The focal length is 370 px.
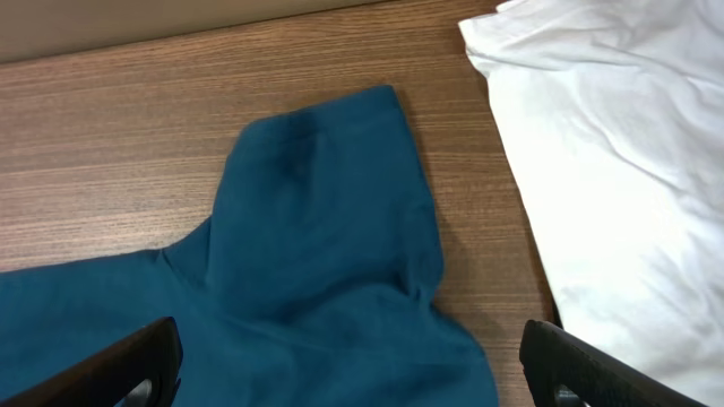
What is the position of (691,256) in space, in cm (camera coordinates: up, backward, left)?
(-3.1, -20.7, -19.0)

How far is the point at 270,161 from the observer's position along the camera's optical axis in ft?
0.854

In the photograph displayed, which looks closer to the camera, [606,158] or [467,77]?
[606,158]

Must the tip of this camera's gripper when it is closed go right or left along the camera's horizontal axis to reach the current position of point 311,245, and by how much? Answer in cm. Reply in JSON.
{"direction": "left", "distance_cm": 3.2}

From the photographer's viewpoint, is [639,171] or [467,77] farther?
[467,77]

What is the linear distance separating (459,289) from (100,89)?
1.039 ft

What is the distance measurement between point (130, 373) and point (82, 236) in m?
0.262

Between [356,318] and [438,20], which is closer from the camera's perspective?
[356,318]

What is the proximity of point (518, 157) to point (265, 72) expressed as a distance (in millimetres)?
193

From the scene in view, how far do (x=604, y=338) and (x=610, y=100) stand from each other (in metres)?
0.146

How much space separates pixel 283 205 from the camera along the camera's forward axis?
10.12 inches

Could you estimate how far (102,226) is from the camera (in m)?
0.276

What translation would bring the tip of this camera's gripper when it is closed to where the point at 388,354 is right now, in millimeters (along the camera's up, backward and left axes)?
(-63, -141, -20)

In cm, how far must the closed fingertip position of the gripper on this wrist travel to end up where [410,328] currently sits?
15.2

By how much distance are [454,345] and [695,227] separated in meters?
0.154

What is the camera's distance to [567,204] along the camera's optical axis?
228 millimetres

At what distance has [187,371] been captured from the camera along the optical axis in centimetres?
25.2

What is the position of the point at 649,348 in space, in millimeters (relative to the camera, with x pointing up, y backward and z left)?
(-84, -209, -168)

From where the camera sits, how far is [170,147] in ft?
0.913

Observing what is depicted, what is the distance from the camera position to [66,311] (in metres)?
0.269

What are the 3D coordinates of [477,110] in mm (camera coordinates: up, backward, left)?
(64, -254, -83)

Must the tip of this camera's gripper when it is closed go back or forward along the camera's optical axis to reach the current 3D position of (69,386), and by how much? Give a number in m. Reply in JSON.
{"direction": "back", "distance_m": 0.035}

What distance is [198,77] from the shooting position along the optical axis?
284 mm

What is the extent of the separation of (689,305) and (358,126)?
0.226 meters

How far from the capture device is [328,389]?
9.35 inches
